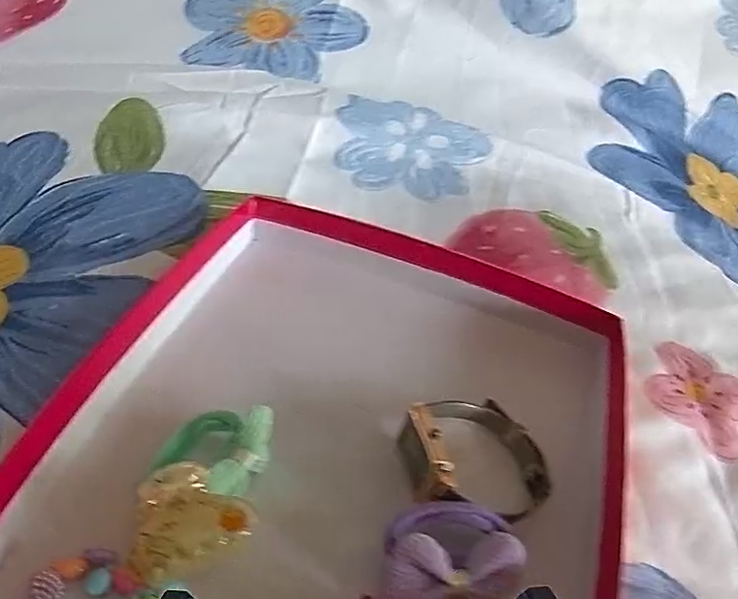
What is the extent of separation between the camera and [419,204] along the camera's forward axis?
0.399 m

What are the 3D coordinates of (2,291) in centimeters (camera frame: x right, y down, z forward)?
(-18.1, -1.4, 26.0)

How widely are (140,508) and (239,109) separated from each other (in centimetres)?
30.7

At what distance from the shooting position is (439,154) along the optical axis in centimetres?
42.8

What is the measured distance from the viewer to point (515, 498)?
0.747ft

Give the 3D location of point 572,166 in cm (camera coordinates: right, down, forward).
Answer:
(16.1, -11.3, 45.6)

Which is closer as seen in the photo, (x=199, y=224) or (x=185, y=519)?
(x=185, y=519)

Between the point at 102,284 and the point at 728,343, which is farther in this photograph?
the point at 728,343

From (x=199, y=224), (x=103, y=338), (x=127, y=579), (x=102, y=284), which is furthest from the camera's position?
(x=199, y=224)

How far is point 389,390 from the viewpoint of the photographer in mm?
264

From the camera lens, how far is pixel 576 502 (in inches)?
9.05

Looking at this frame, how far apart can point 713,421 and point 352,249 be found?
0.224 metres

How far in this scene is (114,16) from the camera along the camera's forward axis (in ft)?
1.442

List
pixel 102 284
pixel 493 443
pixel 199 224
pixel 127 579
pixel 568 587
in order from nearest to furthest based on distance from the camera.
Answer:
pixel 127 579, pixel 568 587, pixel 493 443, pixel 102 284, pixel 199 224

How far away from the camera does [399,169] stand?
418 millimetres

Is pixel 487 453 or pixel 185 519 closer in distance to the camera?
pixel 185 519

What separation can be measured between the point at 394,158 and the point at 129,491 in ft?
0.976

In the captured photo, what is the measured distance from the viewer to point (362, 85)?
456 millimetres

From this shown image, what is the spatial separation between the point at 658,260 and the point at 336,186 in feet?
0.753

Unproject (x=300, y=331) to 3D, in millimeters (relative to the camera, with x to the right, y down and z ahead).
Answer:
(-33, 15, 284)

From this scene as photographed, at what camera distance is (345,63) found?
1.501 feet

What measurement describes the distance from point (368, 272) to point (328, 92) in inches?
6.86

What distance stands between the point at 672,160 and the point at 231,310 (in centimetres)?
44.5
